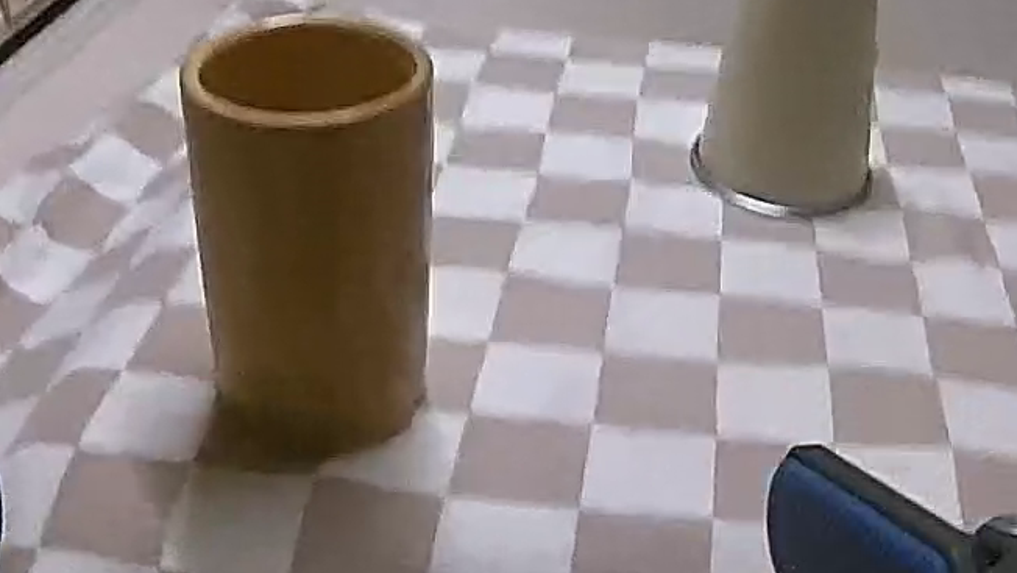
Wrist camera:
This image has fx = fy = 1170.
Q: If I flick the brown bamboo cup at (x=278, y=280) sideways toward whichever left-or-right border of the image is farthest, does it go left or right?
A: right
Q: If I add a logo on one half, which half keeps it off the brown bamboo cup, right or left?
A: right
